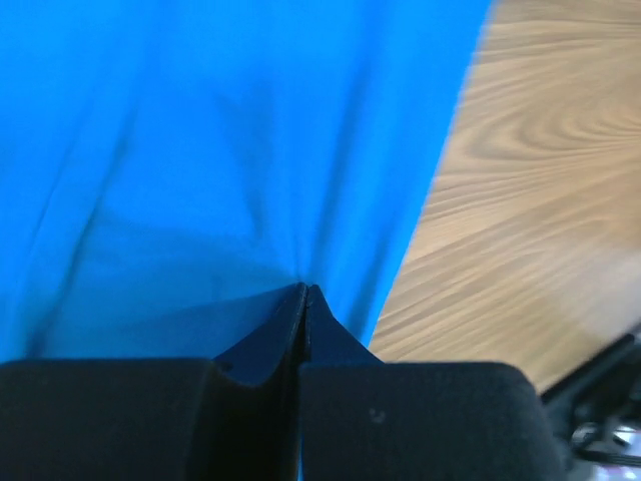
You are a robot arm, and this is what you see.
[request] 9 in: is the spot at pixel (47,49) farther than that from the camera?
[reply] no
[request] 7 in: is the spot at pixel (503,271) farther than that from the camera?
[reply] yes
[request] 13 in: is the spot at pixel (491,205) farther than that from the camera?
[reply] no
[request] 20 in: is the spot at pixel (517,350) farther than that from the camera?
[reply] no
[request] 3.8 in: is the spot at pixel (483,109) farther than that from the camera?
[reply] yes
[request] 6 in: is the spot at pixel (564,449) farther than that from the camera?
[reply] yes
